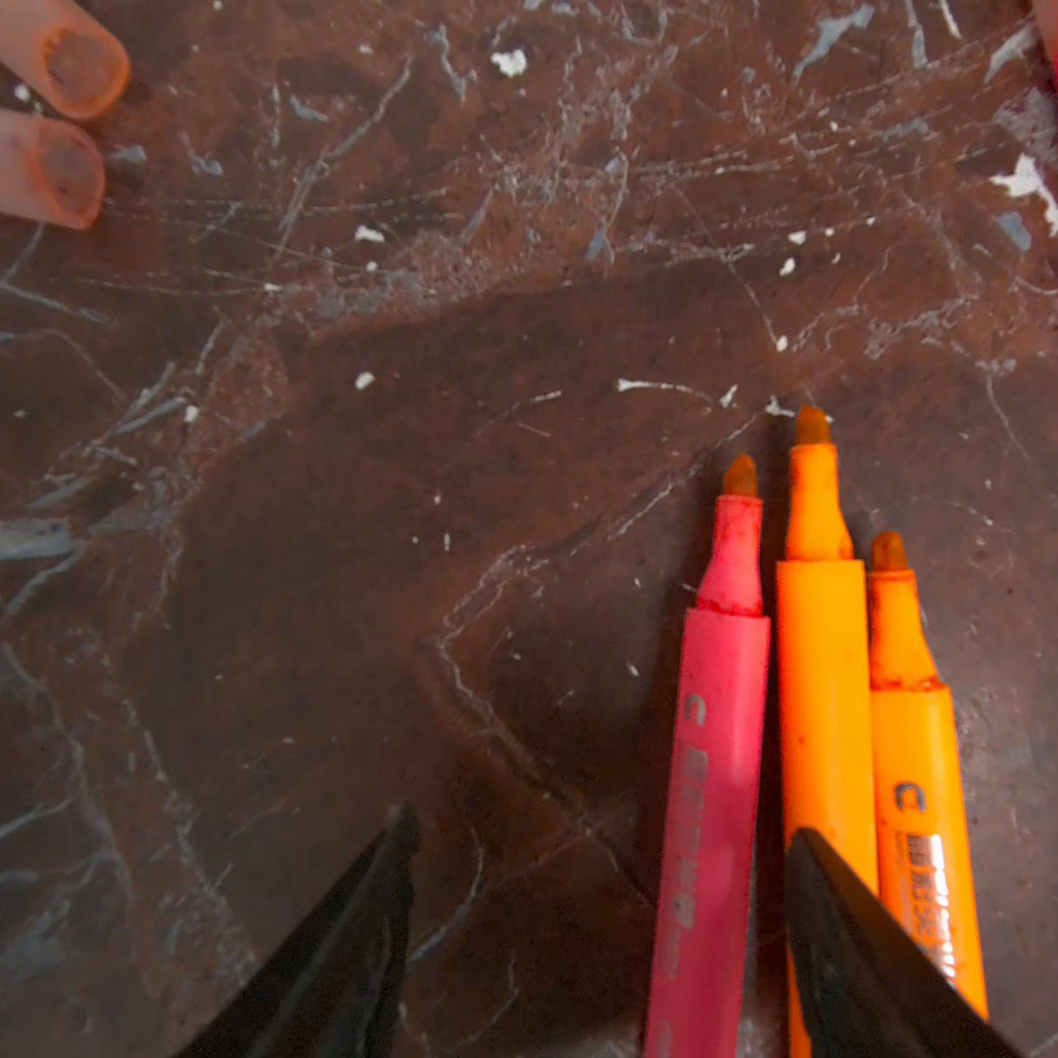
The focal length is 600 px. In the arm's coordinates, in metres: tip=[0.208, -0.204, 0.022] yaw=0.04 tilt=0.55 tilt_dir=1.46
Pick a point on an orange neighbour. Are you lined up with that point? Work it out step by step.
Orange neighbour: pixel (824, 685)
Spot straight below the gripper: (585, 826)
Gap right in the picture ≈ 0.040 m
Gap up in the picture ≈ 0.025 m
Picture right, in the arm's axes = (cos(yaw), sin(yaw)) = (cos(0.04), sin(0.04)) = (0.999, 0.040)
Picture up, in the arm's axes = (-sin(yaw), cos(yaw)) = (-0.040, 0.999)
Move = gap right × picture right + gap up × picture up = 0.040 × (0.999, 0.040) + 0.025 × (-0.040, 0.999) = (0.039, 0.027) m
Goal = tip + move = (0.208, -0.204) + (0.039, 0.027) = (0.247, -0.177) m
Distance to move = √(0.039² + 0.027²) = 0.047 m
Lined up (within 0.02 m)? 0.047 ≥ 0.02, so no
